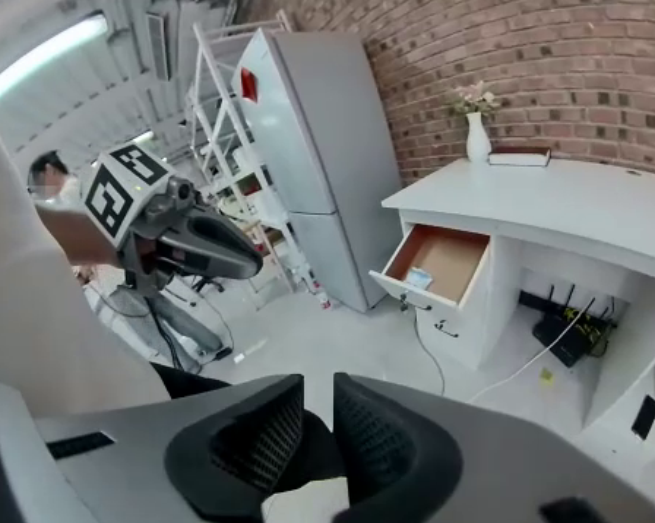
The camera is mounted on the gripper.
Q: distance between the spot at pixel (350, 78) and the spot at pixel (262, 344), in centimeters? 176.3 centimeters
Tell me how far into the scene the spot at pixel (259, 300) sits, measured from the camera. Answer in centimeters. 203.3 centimeters
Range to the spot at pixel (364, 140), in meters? 1.090 meters
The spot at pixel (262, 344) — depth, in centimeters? 152.6 centimeters
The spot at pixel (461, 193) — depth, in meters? 0.640 meters
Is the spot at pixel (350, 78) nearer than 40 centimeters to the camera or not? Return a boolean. false
